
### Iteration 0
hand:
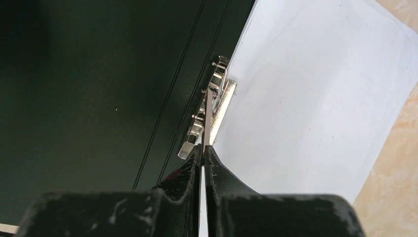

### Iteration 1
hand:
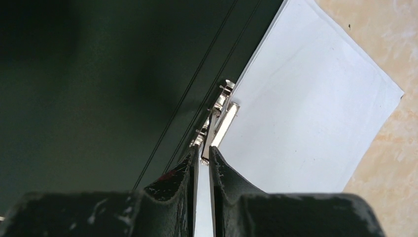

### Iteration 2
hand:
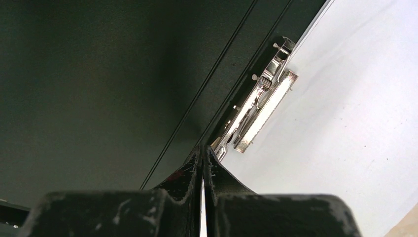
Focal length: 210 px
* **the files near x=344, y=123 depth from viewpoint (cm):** 17.6
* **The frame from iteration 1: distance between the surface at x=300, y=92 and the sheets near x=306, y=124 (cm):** 4.0
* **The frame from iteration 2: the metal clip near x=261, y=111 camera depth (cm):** 16.0
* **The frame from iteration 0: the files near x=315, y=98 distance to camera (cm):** 21.9
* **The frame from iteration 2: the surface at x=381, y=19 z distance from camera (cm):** 14.7
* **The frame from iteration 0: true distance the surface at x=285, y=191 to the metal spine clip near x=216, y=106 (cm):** 13.4
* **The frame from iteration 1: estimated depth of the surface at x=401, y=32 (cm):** 24.7
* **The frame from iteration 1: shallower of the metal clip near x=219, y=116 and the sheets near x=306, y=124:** metal clip
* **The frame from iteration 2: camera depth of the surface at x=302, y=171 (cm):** 18.8
